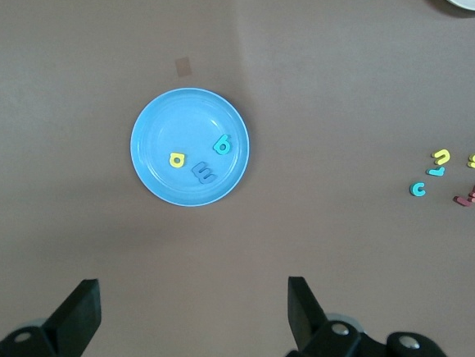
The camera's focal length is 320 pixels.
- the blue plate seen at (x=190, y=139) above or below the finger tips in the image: Above.
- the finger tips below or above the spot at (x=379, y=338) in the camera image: Above.
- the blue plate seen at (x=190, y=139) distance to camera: 545 millimeters.
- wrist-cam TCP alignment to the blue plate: 33 millimeters to the left, 69 millimeters up.
